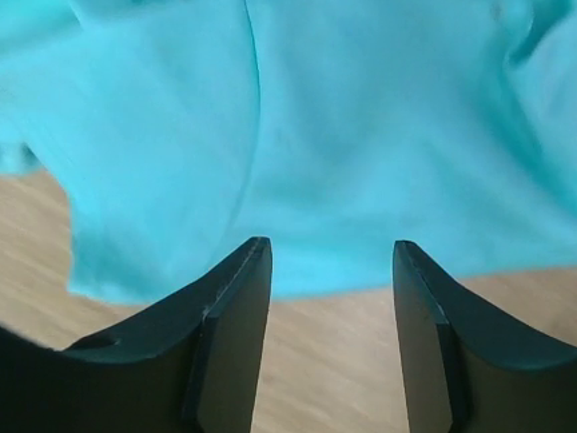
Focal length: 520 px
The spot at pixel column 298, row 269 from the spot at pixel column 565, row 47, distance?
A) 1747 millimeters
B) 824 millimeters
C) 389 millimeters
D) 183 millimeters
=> D) 183 millimeters
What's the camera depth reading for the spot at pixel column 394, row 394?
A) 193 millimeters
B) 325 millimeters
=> B) 325 millimeters
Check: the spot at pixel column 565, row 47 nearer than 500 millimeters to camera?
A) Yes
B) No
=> A) Yes
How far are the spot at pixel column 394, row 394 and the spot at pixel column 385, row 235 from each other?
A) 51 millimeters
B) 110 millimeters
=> B) 110 millimeters
